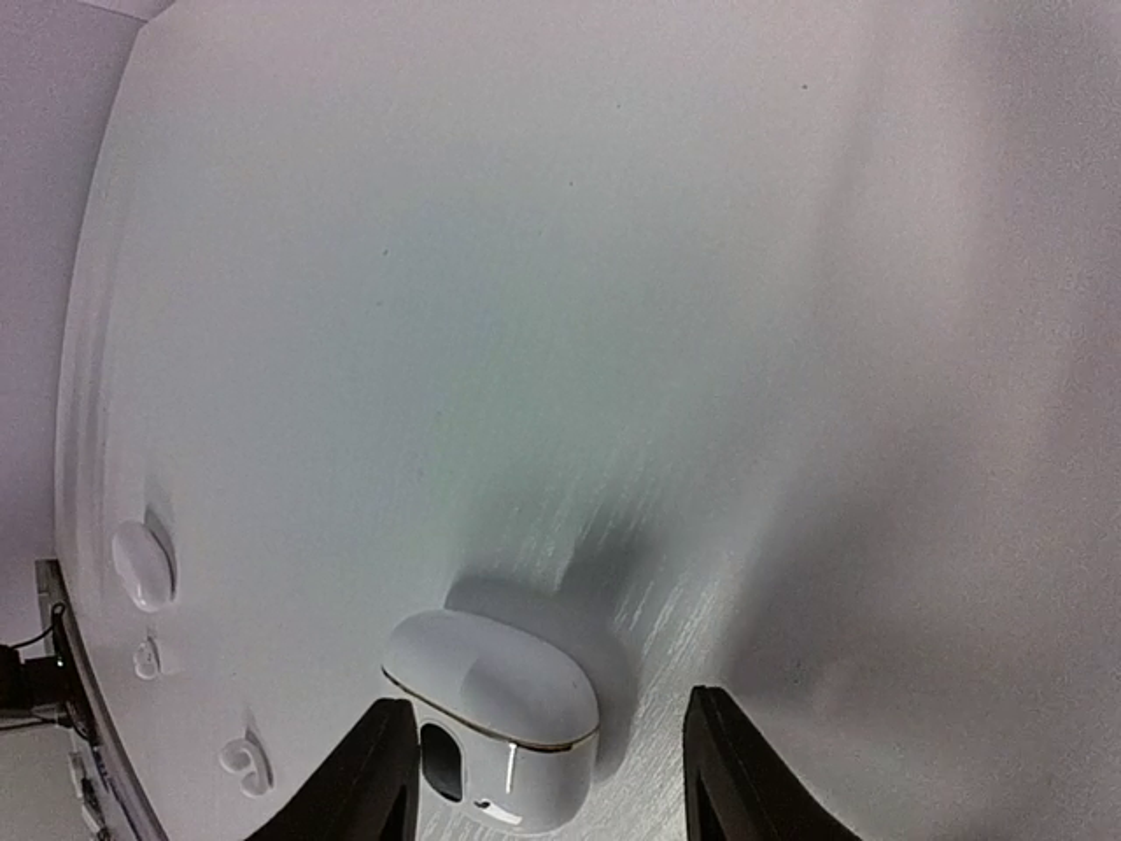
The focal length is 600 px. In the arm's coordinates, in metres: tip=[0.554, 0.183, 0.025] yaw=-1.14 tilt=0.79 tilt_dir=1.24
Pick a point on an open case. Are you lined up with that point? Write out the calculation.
Open case: pixel (500, 712)
Spot straight below the gripper: (583, 705)
Offset right in the image ≈ -0.014 m
Offset up in the image ≈ -0.001 m
Image right, in the arm's axes = (cos(yaw), sin(yaw)) = (cos(-1.14), sin(-1.14)) = (0.418, -0.909)
Image up, in the arm's axes = (-sin(yaw), cos(yaw)) = (0.909, 0.418)
Move = offset right × image right + offset up × image up = -0.014 × (0.418, -0.909) + (-0.001) × (0.909, 0.418) = (-0.007, 0.012) m
New position = tip + move = (0.554, 0.183) + (-0.007, 0.012) = (0.547, 0.195) m
Length of the move = √((-0.007)² + 0.012²) = 0.014 m
Lined up (within 0.02 m)? 0.014 < 0.02, so yes
